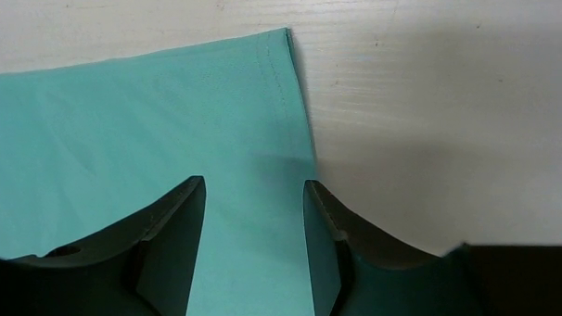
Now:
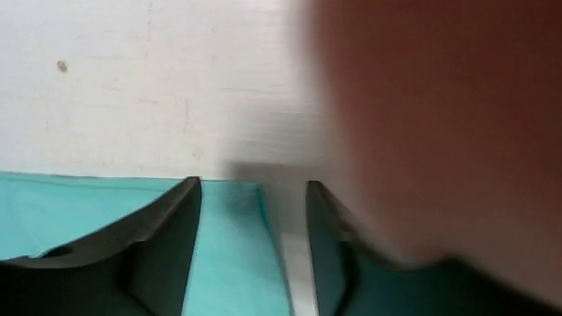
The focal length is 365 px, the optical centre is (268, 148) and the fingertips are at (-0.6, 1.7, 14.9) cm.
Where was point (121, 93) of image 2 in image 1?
out of view
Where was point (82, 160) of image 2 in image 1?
[103, 34]
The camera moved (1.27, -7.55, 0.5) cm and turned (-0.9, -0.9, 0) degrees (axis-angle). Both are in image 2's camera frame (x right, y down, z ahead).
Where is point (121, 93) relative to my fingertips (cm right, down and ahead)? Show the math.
In image 1: out of view, so can't triangulate
Depth by eye ~ 17.5 cm
Right of the camera = (x - centre x) * depth / focal length = (121 - 268) * 17.5 / 365 = -7.0 cm
Down from the camera = (y - centre y) * depth / focal length = (93 - 148) * 17.5 / 365 = -2.6 cm
From the fingertips = (right, down, depth) - fingertips = (-7.0, -2.6, 17.5) - (-0.6, 1.7, 14.9) = (-6.4, -4.3, 2.6) cm
Is that point where the fingertips would close? no
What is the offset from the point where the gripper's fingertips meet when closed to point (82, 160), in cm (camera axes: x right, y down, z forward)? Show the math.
In image 1: (103, 34)
Lens distortion: small
Without the rotation = (103, 34) rotated by (0.9, 0.9, 0) degrees = (109, 28)
Disparity in y = 28 - 160 = -132 px
Pixels from centre = 28 - 148 = -120 px
Depth = (focal length * move down - pixels from centre * move ahead) / disparity = (365 * (-7.55) - (-120) * 0.5) / (-132) = (-2755.75 - (-60)) / (-132) = -2695.75 / (-132) = 20.4 cm
Right of the camera ~ -10.5 cm
Down from the camera ~ 0.7 cm
From the fingertips = (right, down, depth) - fingertips = (-10.5, 0.7, 20.4) - (-0.6, 1.7, 14.9) = (-9.9, -1.0, 5.5) cm
Is that point where the fingertips would close? no
